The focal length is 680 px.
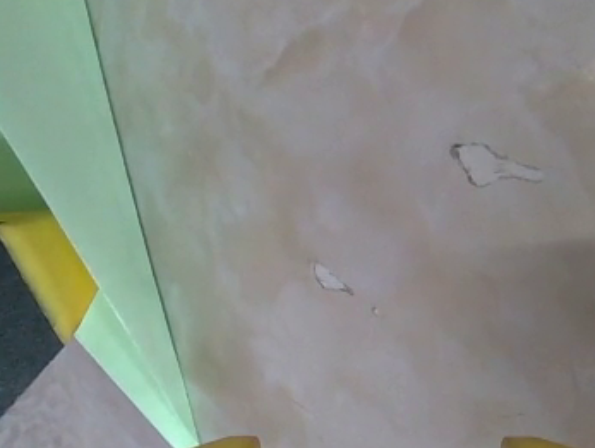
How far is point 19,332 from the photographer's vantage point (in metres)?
0.177

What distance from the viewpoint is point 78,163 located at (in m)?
0.202

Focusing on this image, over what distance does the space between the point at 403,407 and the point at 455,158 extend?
5.8 centimetres

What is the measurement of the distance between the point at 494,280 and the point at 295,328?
0.212 ft

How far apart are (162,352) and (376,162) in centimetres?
12.2

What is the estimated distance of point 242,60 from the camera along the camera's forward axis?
0.148 meters

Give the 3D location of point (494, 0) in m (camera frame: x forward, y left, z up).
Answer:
(0.094, -0.028, 0.032)

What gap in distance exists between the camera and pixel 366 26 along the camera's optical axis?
0.116 metres

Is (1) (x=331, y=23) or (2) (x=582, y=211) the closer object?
(2) (x=582, y=211)

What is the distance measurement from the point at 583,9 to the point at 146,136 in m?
0.135

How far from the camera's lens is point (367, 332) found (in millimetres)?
141

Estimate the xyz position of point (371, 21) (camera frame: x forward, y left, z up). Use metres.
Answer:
(0.114, -0.013, 0.035)

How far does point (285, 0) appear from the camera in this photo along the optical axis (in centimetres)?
13.0

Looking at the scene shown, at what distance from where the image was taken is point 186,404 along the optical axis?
0.226 metres

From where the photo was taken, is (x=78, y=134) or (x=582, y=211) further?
(x=78, y=134)

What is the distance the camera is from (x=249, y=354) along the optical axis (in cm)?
18.5

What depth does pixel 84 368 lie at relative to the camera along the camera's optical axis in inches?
12.08

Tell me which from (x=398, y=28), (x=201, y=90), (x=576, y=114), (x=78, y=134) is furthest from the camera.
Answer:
(x=78, y=134)

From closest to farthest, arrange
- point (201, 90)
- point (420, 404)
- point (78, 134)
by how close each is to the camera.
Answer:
point (420, 404) → point (201, 90) → point (78, 134)

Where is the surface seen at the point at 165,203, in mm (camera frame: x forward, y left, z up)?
(198, 37, 6)

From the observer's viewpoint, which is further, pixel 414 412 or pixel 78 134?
pixel 78 134

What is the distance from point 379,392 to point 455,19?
0.080m

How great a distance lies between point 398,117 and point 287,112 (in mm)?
32
